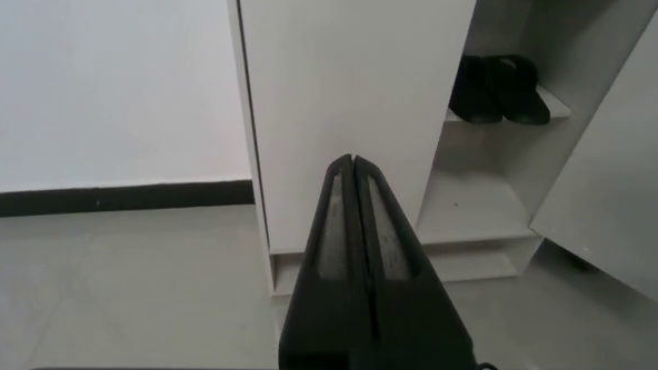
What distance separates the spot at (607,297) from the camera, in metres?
0.757
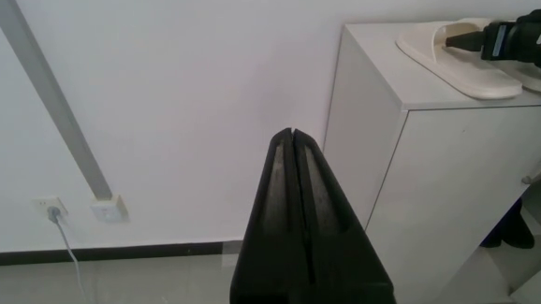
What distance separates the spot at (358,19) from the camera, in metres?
0.552
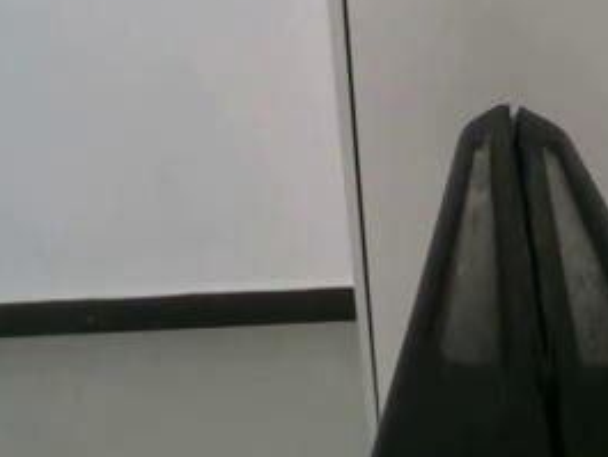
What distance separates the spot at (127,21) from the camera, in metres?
0.810
